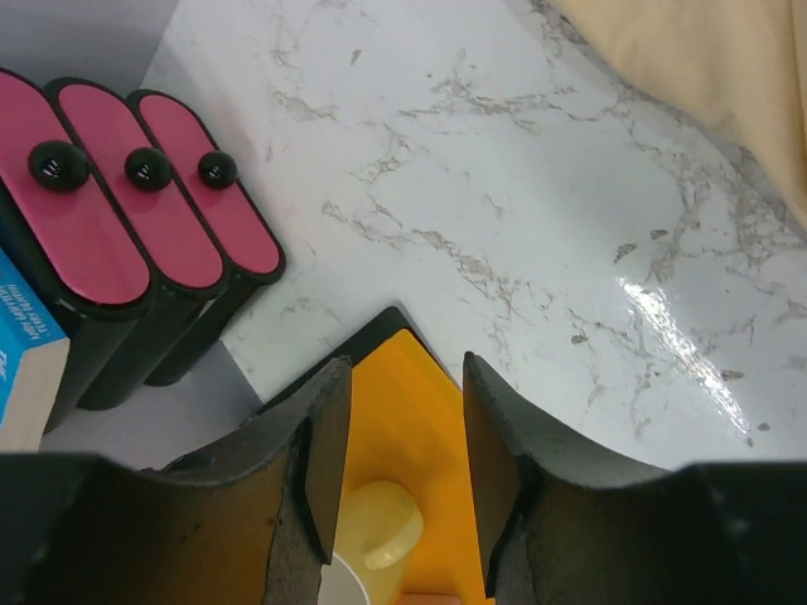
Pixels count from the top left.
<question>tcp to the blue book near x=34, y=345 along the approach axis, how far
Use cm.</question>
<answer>6.1 centimetres ahead.</answer>
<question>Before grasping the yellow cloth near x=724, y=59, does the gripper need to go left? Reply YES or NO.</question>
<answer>NO</answer>
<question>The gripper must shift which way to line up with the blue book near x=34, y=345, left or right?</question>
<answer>Left.</answer>
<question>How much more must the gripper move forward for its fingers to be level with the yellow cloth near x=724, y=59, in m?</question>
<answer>Around 0.153 metres to go.</answer>
